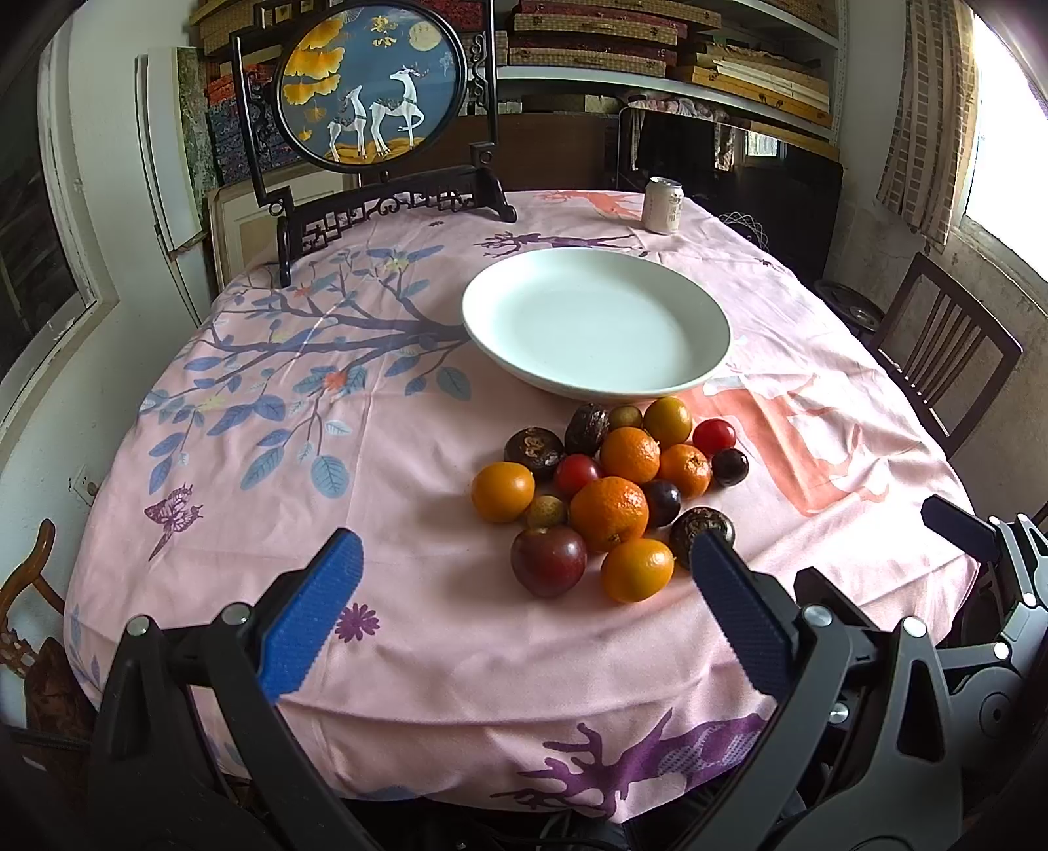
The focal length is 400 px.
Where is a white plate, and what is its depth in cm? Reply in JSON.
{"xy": [583, 323], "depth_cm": 38.4}
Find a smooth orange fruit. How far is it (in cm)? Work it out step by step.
Pixel: (609, 509)
Opposite edges: (574, 528), (644, 496)
Span in pixels = √((644 − 574)² + (528 − 496)²) = 77 px
Physical span ≈ 4.3 cm
Depth = focal length × physical span ÷ span in pixels = 400 × 4.3 ÷ 77 = 22.3 cm
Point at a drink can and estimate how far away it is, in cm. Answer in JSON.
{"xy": [663, 196], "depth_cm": 54.9}
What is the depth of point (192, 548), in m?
0.207
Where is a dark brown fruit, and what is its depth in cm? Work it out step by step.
Pixel: (532, 447)
Opposite edges: (513, 436), (557, 464)
Span in pixels = √((557 − 513)² + (464 − 436)²) = 52 px
Physical span ≈ 3.4 cm
Depth = focal length × physical span ÷ span in pixels = 400 × 3.4 ÷ 52 = 26.2 cm
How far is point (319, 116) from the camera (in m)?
0.404
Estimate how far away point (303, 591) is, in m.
0.076
